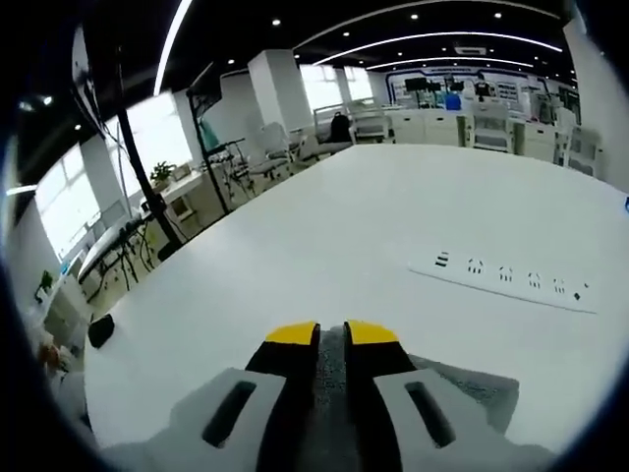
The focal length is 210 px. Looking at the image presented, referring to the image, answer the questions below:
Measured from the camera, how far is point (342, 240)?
298 mm

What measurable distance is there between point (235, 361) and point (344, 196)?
1.157 feet

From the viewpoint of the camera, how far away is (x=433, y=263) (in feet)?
0.709

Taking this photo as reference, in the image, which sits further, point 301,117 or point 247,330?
point 301,117

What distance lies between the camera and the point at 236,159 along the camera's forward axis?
188.0 cm

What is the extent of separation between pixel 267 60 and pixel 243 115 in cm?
142.9

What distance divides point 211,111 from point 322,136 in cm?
283.9

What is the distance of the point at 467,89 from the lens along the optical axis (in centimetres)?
193.1

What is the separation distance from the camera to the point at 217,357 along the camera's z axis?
0.169 meters

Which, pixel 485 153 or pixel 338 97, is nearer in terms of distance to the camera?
pixel 485 153

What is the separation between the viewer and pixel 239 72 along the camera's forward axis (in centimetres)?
354.8

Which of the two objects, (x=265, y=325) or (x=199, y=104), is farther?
(x=199, y=104)

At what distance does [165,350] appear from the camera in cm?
17.6

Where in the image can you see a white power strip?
(506,280)

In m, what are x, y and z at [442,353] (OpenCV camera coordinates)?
(0.098, 0.103, 0.129)

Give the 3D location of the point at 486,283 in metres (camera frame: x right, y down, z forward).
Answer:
(0.173, 0.057, 0.166)

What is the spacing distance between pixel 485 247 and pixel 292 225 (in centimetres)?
30.9

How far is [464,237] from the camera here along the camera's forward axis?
0.233 m
